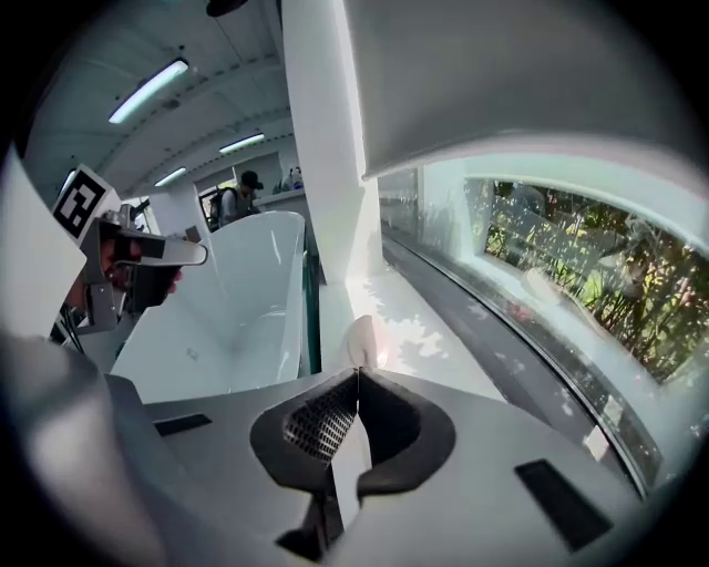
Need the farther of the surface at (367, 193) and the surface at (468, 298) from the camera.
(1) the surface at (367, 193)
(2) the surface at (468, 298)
1
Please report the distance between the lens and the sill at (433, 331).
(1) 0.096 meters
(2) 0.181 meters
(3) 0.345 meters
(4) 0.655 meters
3
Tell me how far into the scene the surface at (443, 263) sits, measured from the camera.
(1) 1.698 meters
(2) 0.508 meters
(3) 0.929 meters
2
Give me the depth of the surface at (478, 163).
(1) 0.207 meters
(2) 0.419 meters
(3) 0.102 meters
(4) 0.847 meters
2
